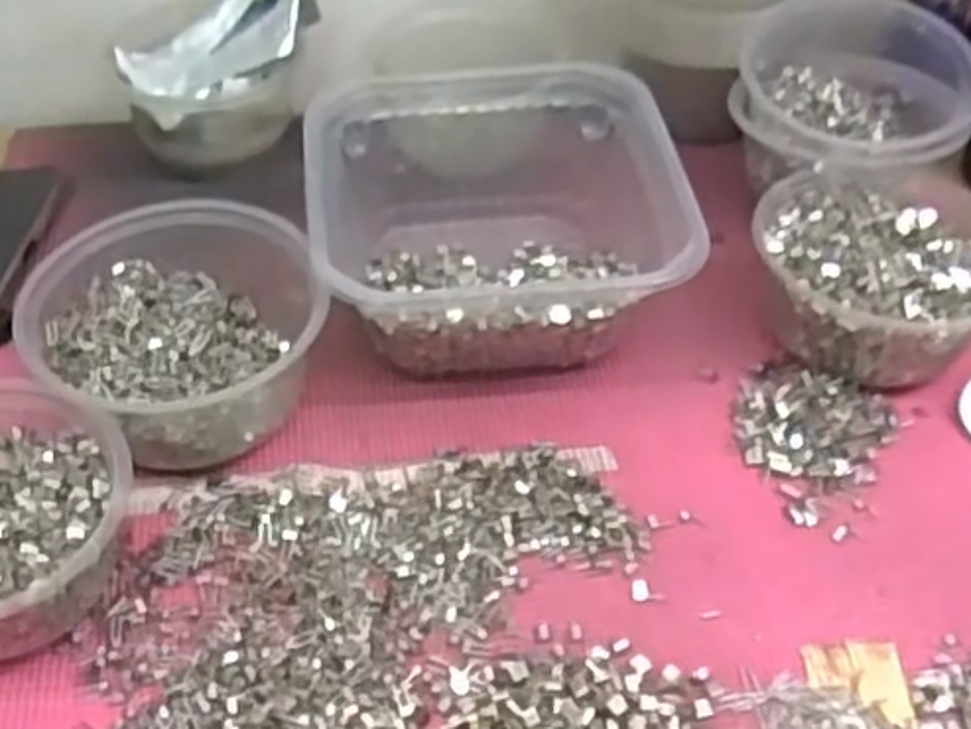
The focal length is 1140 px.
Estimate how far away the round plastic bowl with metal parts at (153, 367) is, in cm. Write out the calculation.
Edge pixels: (13, 307), (330, 307)
Physical span ≈ 14.6 cm
Span in pixels = 330 − 13 = 317 px
Depth = focal length × physical span ÷ span in pixels = 1140 × 14.6 ÷ 317 = 52.5 cm
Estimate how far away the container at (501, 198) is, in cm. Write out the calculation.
Edge pixels: (305, 218), (705, 218)
Physical span ≈ 20.1 cm
Span in pixels = 705 − 305 = 400 px
Depth = focal length × physical span ÷ span in pixels = 1140 × 20.1 ÷ 400 = 57.3 cm
